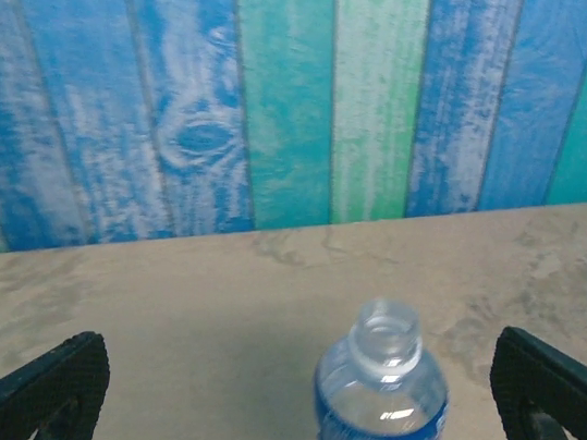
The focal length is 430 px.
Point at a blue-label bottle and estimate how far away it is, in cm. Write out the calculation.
Pixel: (381, 391)
Endpoints: (314, 382), (445, 382)
Size in pixels = 445 - 314 = 131 px
Actual size ≈ 6.1 cm
Distance from the camera = focal length * actual size / size in pixels = 430 * 6.1 / 131 = 20.0 cm
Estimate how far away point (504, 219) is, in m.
0.51
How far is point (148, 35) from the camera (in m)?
0.40
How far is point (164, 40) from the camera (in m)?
0.40
